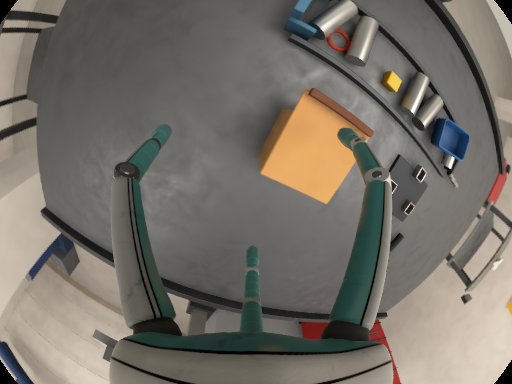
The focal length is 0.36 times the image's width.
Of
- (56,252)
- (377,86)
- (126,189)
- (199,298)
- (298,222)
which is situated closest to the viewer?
(126,189)

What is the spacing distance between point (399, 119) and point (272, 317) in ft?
2.205

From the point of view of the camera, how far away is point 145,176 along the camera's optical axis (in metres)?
0.318

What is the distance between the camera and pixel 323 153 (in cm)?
22.0

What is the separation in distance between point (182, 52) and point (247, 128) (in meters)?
0.171

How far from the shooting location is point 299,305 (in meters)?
0.554

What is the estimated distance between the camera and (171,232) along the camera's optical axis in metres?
0.384

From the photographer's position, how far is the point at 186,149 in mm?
297

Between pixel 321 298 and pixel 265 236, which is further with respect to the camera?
pixel 321 298

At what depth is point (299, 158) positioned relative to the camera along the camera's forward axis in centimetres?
22.4

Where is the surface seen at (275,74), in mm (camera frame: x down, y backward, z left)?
(-180, -242, -30)

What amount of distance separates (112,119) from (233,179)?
10.68 inches

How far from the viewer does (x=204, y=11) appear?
0.184 metres

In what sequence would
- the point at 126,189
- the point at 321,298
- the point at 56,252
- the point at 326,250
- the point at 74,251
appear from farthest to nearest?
the point at 74,251, the point at 56,252, the point at 321,298, the point at 326,250, the point at 126,189

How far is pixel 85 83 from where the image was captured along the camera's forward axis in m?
0.214

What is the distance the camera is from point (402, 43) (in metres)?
0.178

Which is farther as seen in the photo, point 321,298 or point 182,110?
point 321,298

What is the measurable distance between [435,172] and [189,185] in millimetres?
596

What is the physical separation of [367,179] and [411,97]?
313mm

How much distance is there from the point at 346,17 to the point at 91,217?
716 millimetres

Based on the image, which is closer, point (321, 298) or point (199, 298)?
point (199, 298)

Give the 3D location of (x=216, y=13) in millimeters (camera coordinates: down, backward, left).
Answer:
(-280, -188, 62)

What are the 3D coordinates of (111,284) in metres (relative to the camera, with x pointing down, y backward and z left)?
(1.373, -1.899, 2.146)
